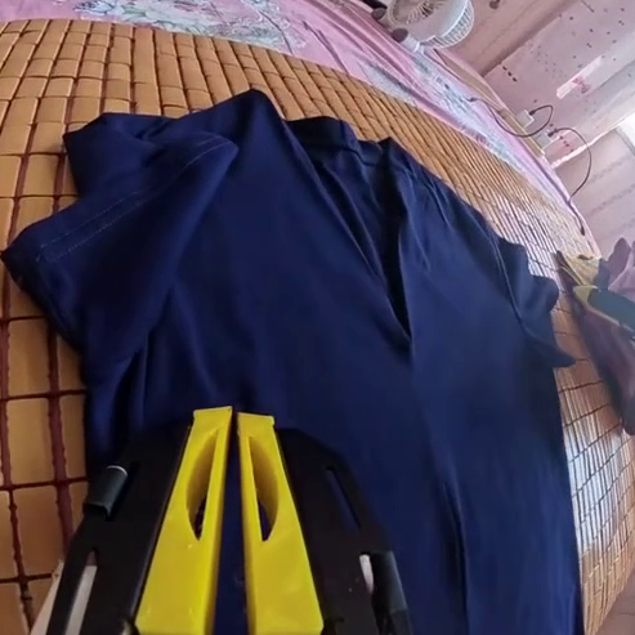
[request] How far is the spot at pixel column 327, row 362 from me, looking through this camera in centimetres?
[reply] 20.0 cm
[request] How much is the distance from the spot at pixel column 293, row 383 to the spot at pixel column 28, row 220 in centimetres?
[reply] 16.2 cm
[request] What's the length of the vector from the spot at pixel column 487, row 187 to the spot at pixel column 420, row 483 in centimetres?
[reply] 47.9 cm
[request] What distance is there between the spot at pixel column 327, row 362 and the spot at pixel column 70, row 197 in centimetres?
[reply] 16.9 cm
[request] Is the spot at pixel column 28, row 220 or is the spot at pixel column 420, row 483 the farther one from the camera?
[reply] the spot at pixel column 420, row 483
